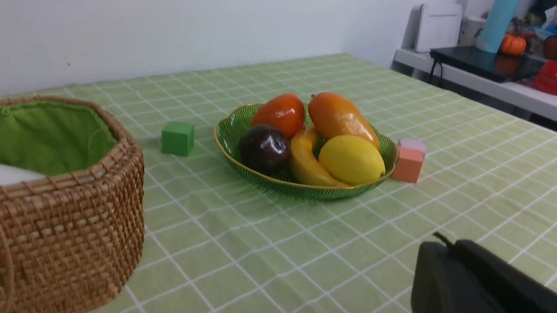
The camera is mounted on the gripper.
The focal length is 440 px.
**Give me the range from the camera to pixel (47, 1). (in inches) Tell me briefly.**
The depth of pixel (47, 1) is 26.1 in.

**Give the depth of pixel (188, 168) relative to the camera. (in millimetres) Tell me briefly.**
The camera sees pixel (188, 168) at a depth of 561 mm.

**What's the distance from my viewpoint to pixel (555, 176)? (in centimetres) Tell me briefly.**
Relative to the camera, pixel (555, 176) sits at a depth of 68.5 cm.

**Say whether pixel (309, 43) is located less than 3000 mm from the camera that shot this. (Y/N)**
Y

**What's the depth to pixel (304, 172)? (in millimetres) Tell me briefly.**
Pixel (304, 172) sits 537 mm from the camera.

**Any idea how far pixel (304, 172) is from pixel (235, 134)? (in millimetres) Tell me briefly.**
The distance from pixel (304, 172) to pixel (235, 134) is 131 mm.

